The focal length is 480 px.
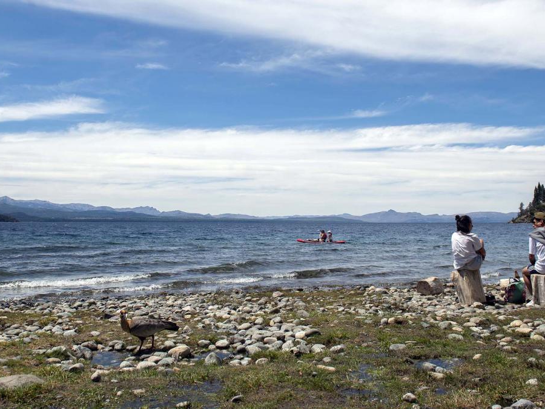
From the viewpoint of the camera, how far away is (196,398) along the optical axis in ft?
22.0

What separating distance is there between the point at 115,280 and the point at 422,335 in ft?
71.0

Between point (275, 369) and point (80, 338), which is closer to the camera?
point (275, 369)

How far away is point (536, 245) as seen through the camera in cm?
1337

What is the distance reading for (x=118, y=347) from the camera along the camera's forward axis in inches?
396

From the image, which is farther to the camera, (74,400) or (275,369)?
(275,369)

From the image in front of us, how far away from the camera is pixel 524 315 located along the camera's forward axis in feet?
39.3

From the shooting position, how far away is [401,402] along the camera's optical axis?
626cm

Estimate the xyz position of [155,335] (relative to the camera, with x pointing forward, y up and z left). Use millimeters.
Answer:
(11523, -3133, 2792)

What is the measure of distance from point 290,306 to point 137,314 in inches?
199

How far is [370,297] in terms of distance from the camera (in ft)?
60.4

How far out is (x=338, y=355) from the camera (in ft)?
28.7

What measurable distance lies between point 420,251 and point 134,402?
48151 millimetres

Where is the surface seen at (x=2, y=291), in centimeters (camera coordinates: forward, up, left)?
(2468, -443, 1381)

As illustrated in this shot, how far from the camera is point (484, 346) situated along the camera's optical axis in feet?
29.4

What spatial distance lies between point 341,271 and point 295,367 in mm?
24958

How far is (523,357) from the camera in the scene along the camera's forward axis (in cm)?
800

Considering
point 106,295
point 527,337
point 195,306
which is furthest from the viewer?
point 106,295

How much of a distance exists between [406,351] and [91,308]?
40.7ft

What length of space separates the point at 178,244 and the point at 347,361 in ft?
177

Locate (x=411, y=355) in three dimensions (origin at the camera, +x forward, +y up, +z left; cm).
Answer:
(856, -266, -245)

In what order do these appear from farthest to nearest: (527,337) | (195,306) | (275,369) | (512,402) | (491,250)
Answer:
(491,250), (195,306), (527,337), (275,369), (512,402)
